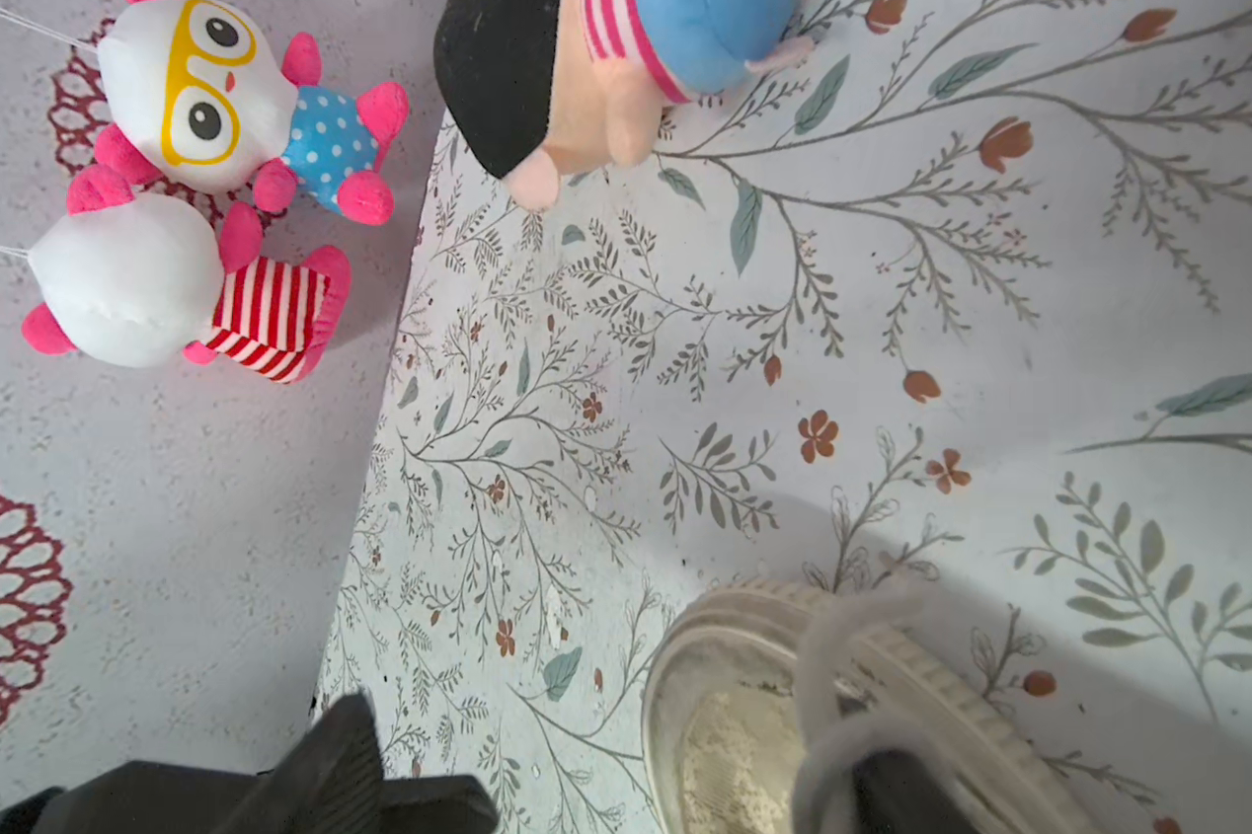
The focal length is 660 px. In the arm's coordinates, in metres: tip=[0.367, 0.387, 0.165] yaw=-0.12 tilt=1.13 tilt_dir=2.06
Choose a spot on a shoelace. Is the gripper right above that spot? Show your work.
Shoelace: pixel (826, 768)
Going straight down, the gripper lands at: (1009, 694)
Error right in the image ≈ 0.021 m (as if seen from straight overhead; perspective puts the point's pixel left of the landing spot)
Error up in the image ≈ -0.004 m
Image right, in the arm's axes = (cos(yaw), sin(yaw)) = (cos(-0.12), sin(-0.12)) = (0.993, -0.120)
Image up, in the arm's axes = (-sin(yaw), cos(yaw)) = (0.120, 0.993)
Move = error right × image right + error up × image up = 0.021 × (0.993, -0.120) + (-0.004) × (0.120, 0.993) = (0.020, -0.006) m
Goal = tip + move = (0.367, 0.387) + (0.020, -0.006) = (0.387, 0.381) m
Distance to move = √(0.020² + (-0.006)²) = 0.021 m
Lined up (within 0.02 m)? 0.021 ≥ 0.02, so no
